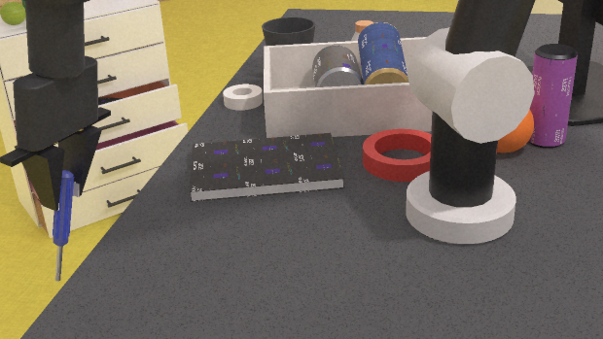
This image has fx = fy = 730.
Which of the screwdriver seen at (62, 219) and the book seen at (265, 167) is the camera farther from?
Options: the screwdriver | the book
the book
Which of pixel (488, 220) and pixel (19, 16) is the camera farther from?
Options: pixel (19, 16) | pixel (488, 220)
pixel (19, 16)
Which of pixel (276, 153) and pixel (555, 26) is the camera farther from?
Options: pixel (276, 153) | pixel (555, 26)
pixel (555, 26)
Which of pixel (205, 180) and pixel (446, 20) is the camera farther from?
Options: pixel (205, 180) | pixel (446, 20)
pixel (446, 20)
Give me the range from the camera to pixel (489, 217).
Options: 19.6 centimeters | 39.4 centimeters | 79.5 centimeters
79.5 centimeters
